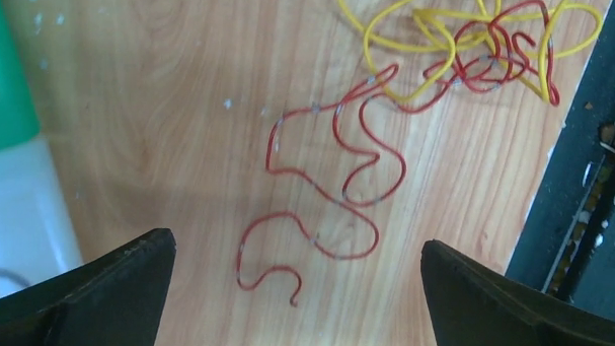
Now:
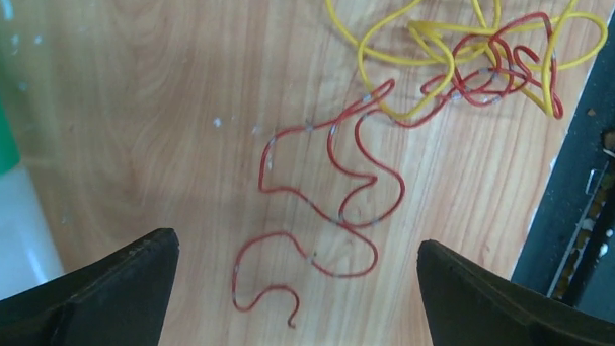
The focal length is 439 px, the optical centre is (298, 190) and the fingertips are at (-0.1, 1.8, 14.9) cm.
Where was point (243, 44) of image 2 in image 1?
[254, 28]
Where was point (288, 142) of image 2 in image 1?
[295, 124]
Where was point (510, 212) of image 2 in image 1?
[508, 200]
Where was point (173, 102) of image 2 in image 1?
[186, 84]
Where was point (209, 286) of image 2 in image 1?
[214, 266]
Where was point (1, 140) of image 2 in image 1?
[24, 111]
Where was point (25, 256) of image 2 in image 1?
[42, 226]
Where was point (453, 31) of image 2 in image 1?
[455, 19]
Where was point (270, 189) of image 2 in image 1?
[276, 170]
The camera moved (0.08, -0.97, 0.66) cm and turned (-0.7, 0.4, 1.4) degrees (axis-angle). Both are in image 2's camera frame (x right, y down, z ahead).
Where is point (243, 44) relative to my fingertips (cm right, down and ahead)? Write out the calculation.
In image 1: (254, 28)
Lens distortion: small
Without the rotation = (254, 28) rotated by (0.7, -0.4, -1.4) degrees = (247, 23)
Parallax in y = 23 - 44 = -21 px
Pixels from centre = 23 - 190 = -167 px
Depth = (focal length · move down - pixels from centre · move ahead) / parallax = (439 · (-0.97) - (-167) · 0.66) / (-21) = (-425.83 - (-110.22)) / (-21) = -315.61 / (-21) = 15.0 cm
Right of the camera = (x - centre x) · depth / focal length = (243 - 298) · 15.0 / 439 = -1.9 cm
Down from the camera = (y - centre y) · depth / focal length = (44 - 190) · 15.0 / 439 = -5.0 cm
From the fingertips = (right, down, depth) - fingertips = (-1.9, -5.0, 15.0) - (-0.1, 1.8, 14.9) = (-1.8, -6.8, 0.1) cm
Would the fingertips close on that exact spot? no
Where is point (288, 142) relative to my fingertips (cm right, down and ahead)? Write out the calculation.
In image 1: (295, 124)
Lens distortion: small
Without the rotation = (295, 124) rotated by (0.7, -0.4, -1.4) degrees = (290, 119)
Parallax in y = 119 - 142 = -23 px
Pixels from centre = 119 - 190 = -71 px
Depth = (focal length · move down - pixels from centre · move ahead) / parallax = (439 · (-0.97) - (-71) · 0.66) / (-23) = (-425.83 - (-46.86)) / (-23) = -378.97 / (-23) = 16.5 cm
Right of the camera = (x - centre x) · depth / focal length = (288 - 298) · 16.5 / 439 = -0.4 cm
Down from the camera = (y - centre y) · depth / focal length = (142 - 190) · 16.5 / 439 = -1.8 cm
From the fingertips = (right, down, depth) - fingertips = (-0.4, -1.8, 16.5) - (-0.1, 1.8, 14.9) = (-0.3, -3.6, 1.6) cm
Would the fingertips close on that exact spot? no
